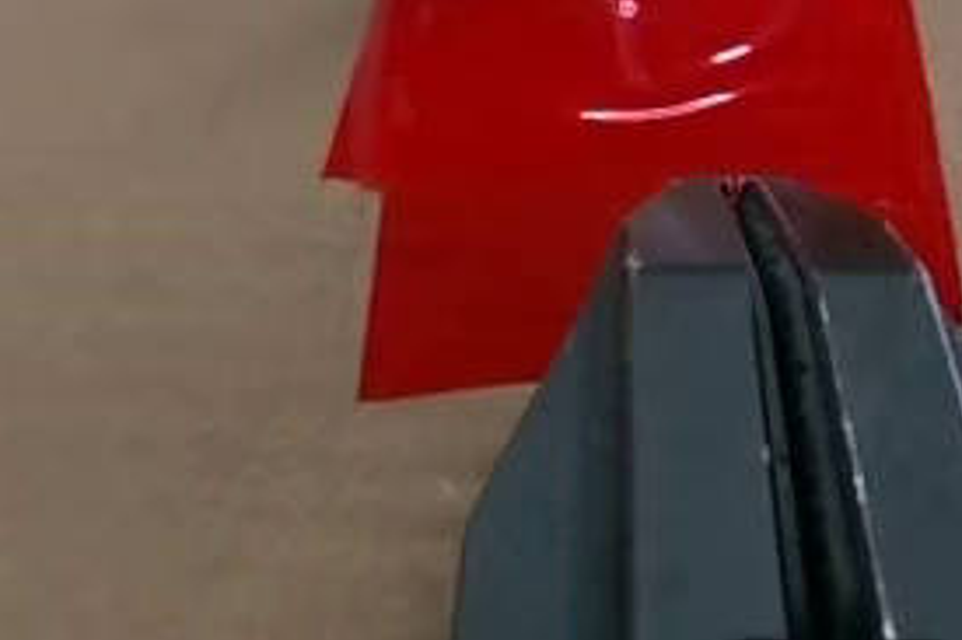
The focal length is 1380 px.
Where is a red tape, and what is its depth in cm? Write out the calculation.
Pixel: (568, 64)
Endpoints: (327, 172), (925, 83)
Apparent size = sqrt((925 - 327)^2 + (172 - 83)^2) = 605 px
Actual size ≈ 5.3 cm
Distance = focal length * actual size / apparent size = 1380 * 5.3 / 605 = 12.1 cm
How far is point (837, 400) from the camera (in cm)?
6.7
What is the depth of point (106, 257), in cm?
10.9
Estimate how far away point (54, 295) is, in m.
0.11
